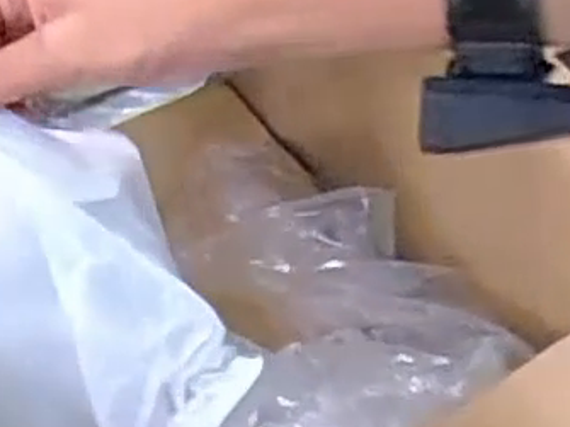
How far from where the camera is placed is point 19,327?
1.648 ft

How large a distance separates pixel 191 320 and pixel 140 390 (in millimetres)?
43

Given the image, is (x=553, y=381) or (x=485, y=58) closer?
(x=485, y=58)

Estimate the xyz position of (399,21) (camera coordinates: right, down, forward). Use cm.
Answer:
(4.7, -7.9, 45.4)

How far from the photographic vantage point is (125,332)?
506mm

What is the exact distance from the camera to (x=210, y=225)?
0.759 meters

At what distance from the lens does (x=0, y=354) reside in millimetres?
509

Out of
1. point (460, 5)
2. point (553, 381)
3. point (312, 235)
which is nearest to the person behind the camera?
point (460, 5)

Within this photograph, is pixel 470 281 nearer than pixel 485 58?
No

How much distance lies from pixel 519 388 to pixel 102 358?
0.190m

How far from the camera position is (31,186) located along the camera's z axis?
0.476 m

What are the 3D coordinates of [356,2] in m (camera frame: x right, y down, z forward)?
(0.029, -0.086, 0.450)

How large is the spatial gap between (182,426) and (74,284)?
95 millimetres

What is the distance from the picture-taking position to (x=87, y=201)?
0.496 meters

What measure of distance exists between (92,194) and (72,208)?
0.014 meters

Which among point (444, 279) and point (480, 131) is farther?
point (444, 279)

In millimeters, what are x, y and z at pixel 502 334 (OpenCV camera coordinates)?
(121, 67, 607)

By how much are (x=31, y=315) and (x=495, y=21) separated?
9.55 inches

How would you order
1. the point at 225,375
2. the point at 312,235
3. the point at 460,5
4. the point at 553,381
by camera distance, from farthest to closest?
the point at 312,235
the point at 225,375
the point at 553,381
the point at 460,5

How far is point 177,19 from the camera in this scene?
44.9 cm

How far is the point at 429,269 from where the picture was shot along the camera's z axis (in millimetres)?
687

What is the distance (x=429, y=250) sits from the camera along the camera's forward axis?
0.710 metres

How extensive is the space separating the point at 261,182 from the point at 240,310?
15.1cm
